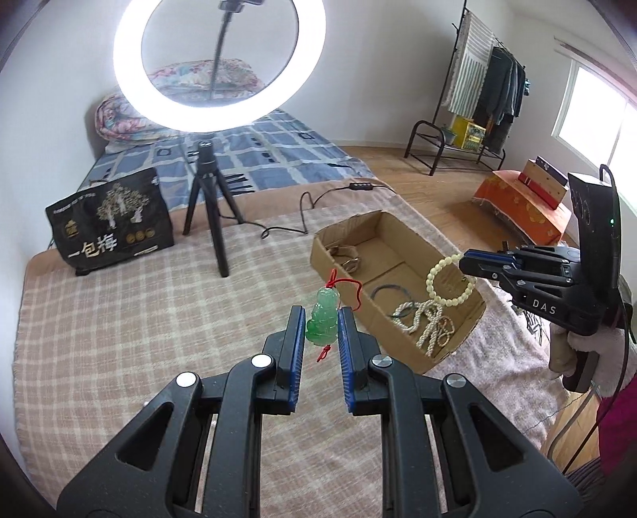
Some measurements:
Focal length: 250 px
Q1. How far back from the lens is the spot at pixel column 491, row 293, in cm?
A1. 40.4 centimeters

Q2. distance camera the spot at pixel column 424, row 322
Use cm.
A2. 33.9 centimeters

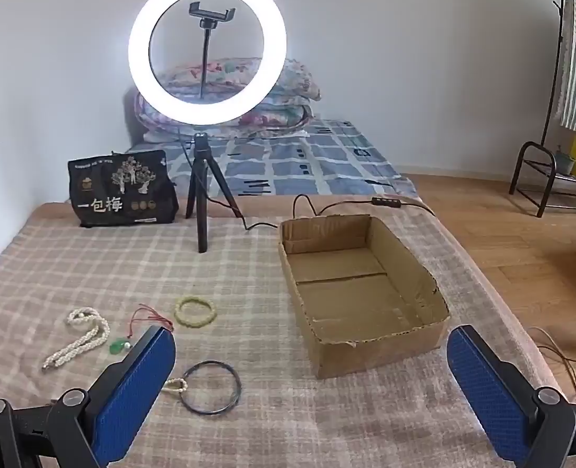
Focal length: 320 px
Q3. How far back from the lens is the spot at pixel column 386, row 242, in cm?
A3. 49.6 centimeters

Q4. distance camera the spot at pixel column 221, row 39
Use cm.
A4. 142.9 centimeters

